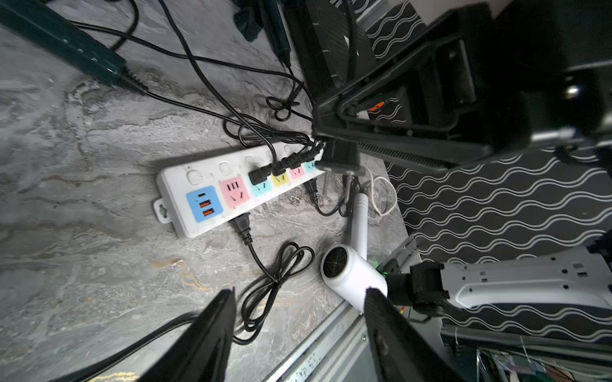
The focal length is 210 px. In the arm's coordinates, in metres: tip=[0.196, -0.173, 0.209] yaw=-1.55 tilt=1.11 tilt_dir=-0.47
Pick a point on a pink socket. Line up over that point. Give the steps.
Pink socket: pixel (234, 192)
Spot straight below the gripper: (170, 294)
Gap right in the picture ≈ 0.039 m
Gap up in the picture ≈ 0.111 m
Picture right, in the arm's axes = (cos(yaw), sin(yaw)) = (cos(-1.55), sin(-1.55)) = (0.021, -1.000)
Picture up, in the arm's axes = (-sin(yaw), cos(yaw)) = (1.000, 0.021)
Move = gap right × picture right + gap up × picture up = 0.039 × (0.021, -1.000) + 0.111 × (1.000, 0.021) = (0.112, -0.037) m
Goal = tip + move = (0.196, -0.173) + (0.112, -0.037) = (0.308, -0.210) m
Distance to move = √(0.112² + (-0.037)²) = 0.118 m
Lined up already (within 0.02 m)? 0.118 ≥ 0.02, so no
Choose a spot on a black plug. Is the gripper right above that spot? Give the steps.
Black plug: pixel (313, 186)
Spot straight below the gripper: (170, 294)
Gap right in the picture ≈ 0.203 m
Gap up in the picture ≈ 0.172 m
Picture right, in the arm's axes = (cos(yaw), sin(yaw)) = (cos(-1.55), sin(-1.55)) = (0.021, -1.000)
Picture up, in the arm's axes = (-sin(yaw), cos(yaw)) = (1.000, 0.021)
Move = gap right × picture right + gap up × picture up = 0.203 × (0.021, -1.000) + 0.172 × (1.000, 0.021) = (0.176, -0.199) m
Goal = tip + move = (0.196, -0.173) + (0.176, -0.199) = (0.372, -0.372) m
Distance to move = √(0.176² + (-0.199)²) = 0.266 m
Lined up (within 0.02 m)? 0.266 ≥ 0.02, so no
